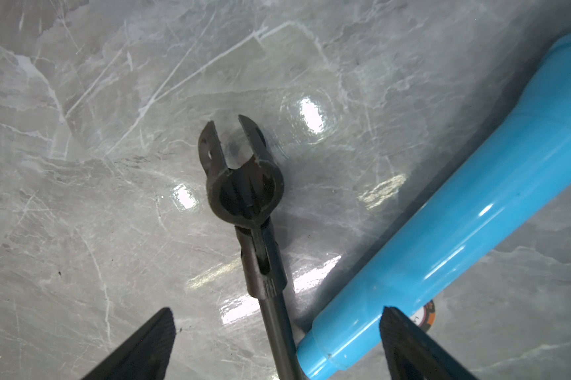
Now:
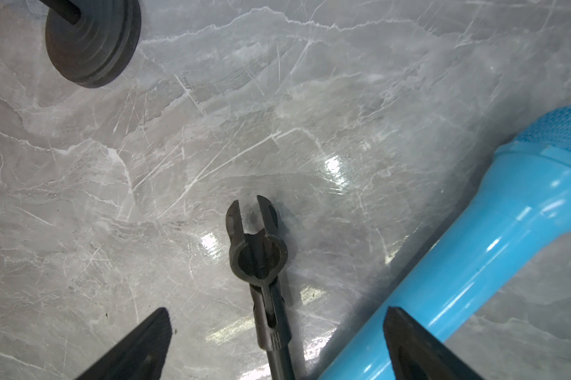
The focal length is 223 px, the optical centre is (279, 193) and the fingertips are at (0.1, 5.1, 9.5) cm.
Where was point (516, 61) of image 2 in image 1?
out of view
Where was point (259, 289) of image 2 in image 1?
[249, 232]
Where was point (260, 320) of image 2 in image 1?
[250, 266]
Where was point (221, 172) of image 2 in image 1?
[187, 89]
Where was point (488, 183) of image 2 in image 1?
[536, 90]
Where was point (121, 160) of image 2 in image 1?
[41, 73]
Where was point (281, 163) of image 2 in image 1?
[269, 74]
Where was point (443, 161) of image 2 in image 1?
[475, 68]
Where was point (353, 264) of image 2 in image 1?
[355, 200]
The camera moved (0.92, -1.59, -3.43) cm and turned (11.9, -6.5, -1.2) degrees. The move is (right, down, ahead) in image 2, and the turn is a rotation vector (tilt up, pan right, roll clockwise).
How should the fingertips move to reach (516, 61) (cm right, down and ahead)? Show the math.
In image 1: out of view, so can't triangulate
Depth by eye ≈ 14.6 cm
Right of the camera ≈ 15.7 cm
Down from the camera ≈ -8.1 cm
From the fingertips = (right, down, depth) − fingertips = (15.7, -8.1, 14.6) − (0.1, 5.1, 9.5) = (15.6, -13.2, 5.1) cm
Between the fingers? no
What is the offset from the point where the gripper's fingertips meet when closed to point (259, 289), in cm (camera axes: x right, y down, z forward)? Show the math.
In image 1: (249, 232)
Lens distortion: small
Corrected for the turn = (249, 232) rotated by (-11.9, 6.5, 1.2) degrees = (272, 281)
Shift in x = 272 − 259 = 13 px
Pixels from centre = 272 − 279 = -7 px
Depth = (focal length × move right − pixels from centre × move ahead) / shift = (223 × 0.92 − (-7) × (-3.43)) / 13 = (205.16 − 24.01) / 13 = 181.15 / 13 = 13.9 cm
Right of the camera ≈ -1.2 cm
Down from the camera ≈ 5.6 cm
From the fingertips = (right, down, depth) − fingertips = (-1.2, 5.6, 13.9) − (0.1, 5.1, 9.5) = (-1.3, 0.5, 4.4) cm
Between the fingers? no
